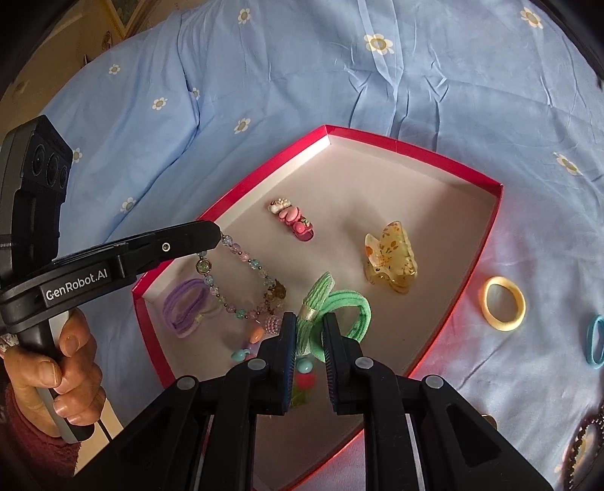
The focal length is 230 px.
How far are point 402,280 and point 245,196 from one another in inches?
6.76

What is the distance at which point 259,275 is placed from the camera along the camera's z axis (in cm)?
18.3

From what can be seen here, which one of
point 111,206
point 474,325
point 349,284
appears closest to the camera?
point 474,325

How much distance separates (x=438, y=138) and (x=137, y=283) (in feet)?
1.159

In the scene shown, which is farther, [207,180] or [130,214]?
[130,214]

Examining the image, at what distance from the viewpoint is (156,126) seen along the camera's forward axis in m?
0.481

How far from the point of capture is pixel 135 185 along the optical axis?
0.458m

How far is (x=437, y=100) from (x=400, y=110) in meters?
0.064

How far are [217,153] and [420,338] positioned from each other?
0.462 m

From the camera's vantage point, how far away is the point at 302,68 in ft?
1.057

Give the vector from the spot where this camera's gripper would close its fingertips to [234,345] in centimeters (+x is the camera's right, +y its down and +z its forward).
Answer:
(-5.4, 2.6, 2.6)

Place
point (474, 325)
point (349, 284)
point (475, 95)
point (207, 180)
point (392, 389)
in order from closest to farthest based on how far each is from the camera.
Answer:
point (392, 389) → point (474, 325) → point (349, 284) → point (475, 95) → point (207, 180)

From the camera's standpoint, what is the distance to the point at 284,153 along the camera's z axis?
0.769 feet

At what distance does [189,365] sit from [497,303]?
9.10 inches

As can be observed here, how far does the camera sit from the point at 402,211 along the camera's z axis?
18.1cm

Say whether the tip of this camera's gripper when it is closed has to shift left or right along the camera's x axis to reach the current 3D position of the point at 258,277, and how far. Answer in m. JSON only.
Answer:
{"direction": "left", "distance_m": 0.040}

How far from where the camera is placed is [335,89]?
12.37 inches

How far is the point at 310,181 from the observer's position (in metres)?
0.234

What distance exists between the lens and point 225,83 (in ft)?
1.428

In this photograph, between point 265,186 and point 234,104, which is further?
point 234,104

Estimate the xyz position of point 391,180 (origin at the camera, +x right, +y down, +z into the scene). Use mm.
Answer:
(81, -75, 204)

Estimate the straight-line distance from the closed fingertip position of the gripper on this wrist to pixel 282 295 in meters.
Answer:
0.042

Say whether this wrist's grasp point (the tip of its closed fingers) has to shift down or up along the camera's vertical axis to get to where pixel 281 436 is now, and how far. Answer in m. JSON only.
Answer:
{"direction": "down", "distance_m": 0.072}

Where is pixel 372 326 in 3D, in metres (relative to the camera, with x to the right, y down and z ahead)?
(0.041, 0.042, 0.138)

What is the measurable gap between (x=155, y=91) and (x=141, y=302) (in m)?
0.690

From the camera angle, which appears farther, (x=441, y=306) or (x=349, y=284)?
(x=349, y=284)

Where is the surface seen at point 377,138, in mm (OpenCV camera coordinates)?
(74, -127, 212)
